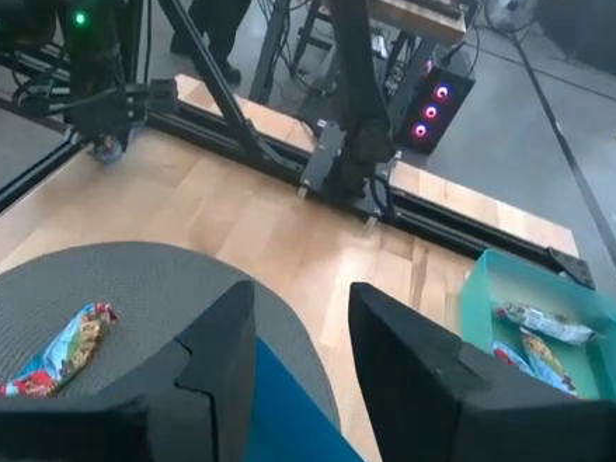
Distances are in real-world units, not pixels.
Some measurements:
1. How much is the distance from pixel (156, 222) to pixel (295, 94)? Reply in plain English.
The vector from pixel (156, 222) to pixel (295, 94) has a length of 2.3 m.
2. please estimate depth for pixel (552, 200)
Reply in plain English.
From the lens, pixel (552, 200) is about 2.9 m away.
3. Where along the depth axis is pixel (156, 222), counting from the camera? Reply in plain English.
The distance between the camera and pixel (156, 222) comes out to 0.5 m.
